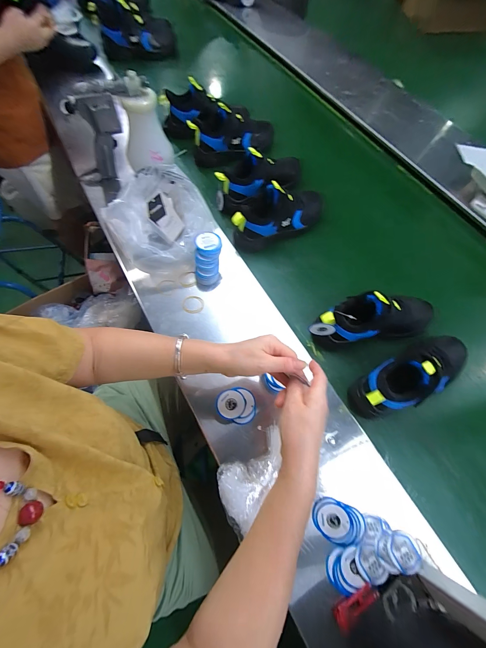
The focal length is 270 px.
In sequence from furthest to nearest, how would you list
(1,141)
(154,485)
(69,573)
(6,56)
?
(1,141) → (6,56) → (154,485) → (69,573)

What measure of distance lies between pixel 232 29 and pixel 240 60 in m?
0.288

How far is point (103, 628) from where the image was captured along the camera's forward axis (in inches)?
8.02

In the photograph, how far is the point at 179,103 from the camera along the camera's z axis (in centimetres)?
71.1

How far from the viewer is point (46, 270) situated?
1.311m

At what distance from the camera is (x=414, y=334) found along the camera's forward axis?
0.539 m

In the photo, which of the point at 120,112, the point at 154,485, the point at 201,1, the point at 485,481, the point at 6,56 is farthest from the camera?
the point at 201,1

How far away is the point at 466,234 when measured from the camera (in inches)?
26.63

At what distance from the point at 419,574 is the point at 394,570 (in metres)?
0.031

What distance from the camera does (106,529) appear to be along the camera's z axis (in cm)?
25.6

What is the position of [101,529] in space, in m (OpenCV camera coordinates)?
(-0.134, 0.195, 0.253)

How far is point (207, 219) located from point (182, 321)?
0.221 meters

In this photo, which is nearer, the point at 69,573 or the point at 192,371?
the point at 69,573

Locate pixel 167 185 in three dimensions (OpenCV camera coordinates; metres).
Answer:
(-0.161, -0.298, 0.573)

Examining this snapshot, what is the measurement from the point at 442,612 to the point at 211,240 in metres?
0.675

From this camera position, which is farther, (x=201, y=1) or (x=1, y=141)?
(x=201, y=1)

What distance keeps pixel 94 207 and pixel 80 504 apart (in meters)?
0.605

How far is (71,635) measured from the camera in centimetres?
18.5

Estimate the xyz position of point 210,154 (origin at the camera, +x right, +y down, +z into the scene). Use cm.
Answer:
(-8.8, -46.5, 73.3)

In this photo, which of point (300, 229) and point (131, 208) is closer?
point (131, 208)

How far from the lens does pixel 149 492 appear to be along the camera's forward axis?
330mm

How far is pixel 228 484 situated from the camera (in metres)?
0.385

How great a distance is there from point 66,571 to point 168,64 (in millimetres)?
1320
